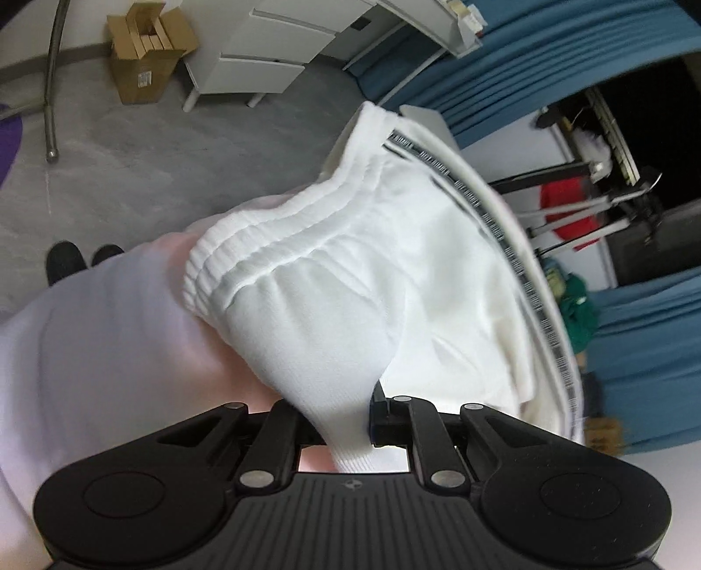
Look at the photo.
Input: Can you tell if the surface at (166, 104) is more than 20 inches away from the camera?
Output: Yes.
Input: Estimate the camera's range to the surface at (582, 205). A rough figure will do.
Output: 41 inches.
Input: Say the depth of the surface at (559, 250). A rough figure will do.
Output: 45 inches.
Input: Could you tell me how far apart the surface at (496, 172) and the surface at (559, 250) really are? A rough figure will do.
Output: 31 inches.
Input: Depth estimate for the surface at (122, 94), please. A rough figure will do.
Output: 28 inches.
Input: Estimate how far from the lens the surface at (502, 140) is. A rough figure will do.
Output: 63 inches.
